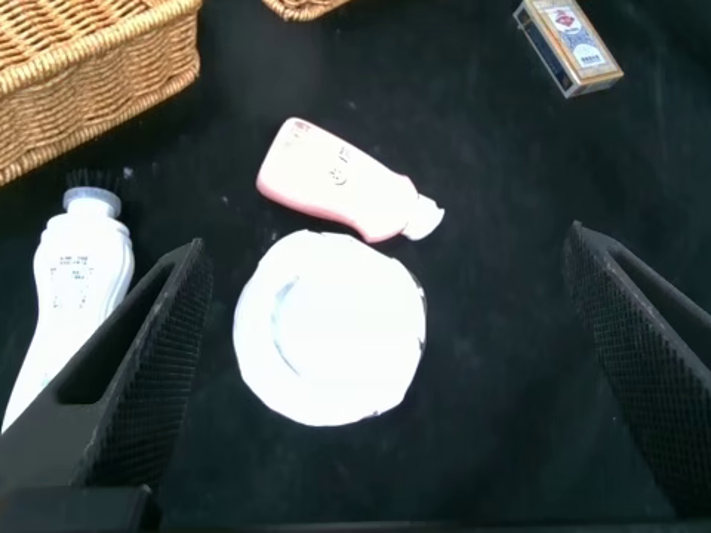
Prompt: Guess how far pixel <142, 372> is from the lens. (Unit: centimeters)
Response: About 8.0 cm.

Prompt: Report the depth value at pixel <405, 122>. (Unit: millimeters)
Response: About 352 mm.

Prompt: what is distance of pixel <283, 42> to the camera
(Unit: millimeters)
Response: About 344 mm.

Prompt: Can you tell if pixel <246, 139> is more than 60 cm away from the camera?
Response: No.

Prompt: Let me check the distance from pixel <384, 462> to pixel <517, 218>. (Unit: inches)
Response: About 7.8 in.

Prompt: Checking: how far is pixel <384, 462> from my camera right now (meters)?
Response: About 0.260 m.

